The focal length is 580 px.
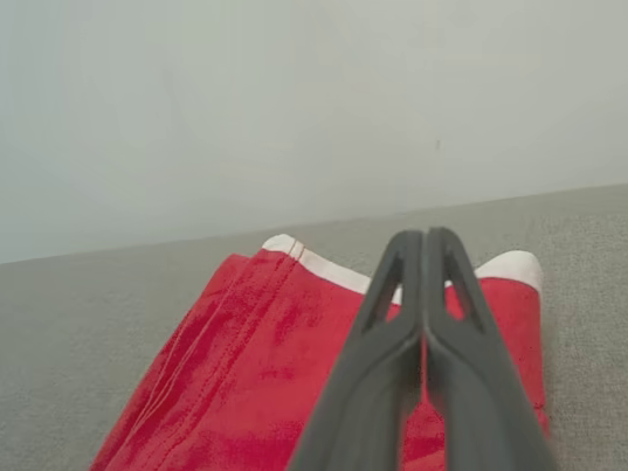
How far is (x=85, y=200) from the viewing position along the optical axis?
0.793m

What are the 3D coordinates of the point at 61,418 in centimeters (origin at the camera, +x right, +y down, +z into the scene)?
(-13.5, 10.0, 34.8)

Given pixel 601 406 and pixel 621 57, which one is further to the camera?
pixel 621 57

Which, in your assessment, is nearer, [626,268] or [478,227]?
[626,268]

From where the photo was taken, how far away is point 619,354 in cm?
23.3

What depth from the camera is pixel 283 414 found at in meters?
0.231

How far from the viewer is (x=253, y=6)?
58.0cm

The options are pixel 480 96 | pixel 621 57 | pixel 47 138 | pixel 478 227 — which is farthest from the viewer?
pixel 47 138

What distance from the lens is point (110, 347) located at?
1.303ft

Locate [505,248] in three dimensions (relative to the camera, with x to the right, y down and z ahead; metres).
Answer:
(0.120, 0.007, 0.344)

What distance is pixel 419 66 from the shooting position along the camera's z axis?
541 millimetres

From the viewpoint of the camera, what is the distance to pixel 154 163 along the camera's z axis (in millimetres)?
722

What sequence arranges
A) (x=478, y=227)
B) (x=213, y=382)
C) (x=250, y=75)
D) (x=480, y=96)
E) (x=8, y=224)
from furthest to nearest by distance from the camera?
(x=8, y=224)
(x=250, y=75)
(x=480, y=96)
(x=478, y=227)
(x=213, y=382)

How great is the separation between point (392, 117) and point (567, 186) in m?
0.192

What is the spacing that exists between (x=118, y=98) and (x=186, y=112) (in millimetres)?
83

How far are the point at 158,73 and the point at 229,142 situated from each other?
0.332 ft

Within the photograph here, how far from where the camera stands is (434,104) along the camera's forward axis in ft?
1.811

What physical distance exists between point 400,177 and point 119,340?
32.3 centimetres

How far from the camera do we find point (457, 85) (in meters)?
0.535

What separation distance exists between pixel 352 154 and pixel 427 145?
84mm

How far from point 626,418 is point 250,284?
17.1 cm

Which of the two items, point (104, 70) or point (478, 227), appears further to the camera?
point (104, 70)

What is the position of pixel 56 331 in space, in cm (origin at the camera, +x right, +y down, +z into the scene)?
(-17.6, 6.7, 44.9)
